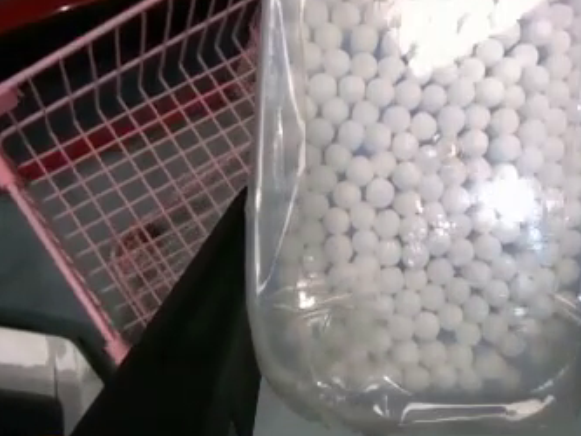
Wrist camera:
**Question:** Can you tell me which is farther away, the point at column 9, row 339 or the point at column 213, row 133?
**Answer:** the point at column 213, row 133

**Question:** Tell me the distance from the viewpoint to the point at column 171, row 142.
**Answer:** 1.26 m

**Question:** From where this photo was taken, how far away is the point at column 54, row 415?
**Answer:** 0.97 m

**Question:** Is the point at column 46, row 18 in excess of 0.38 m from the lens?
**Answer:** yes

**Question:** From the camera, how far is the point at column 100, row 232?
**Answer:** 1.21 m

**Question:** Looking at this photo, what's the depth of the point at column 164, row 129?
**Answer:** 1.25 m

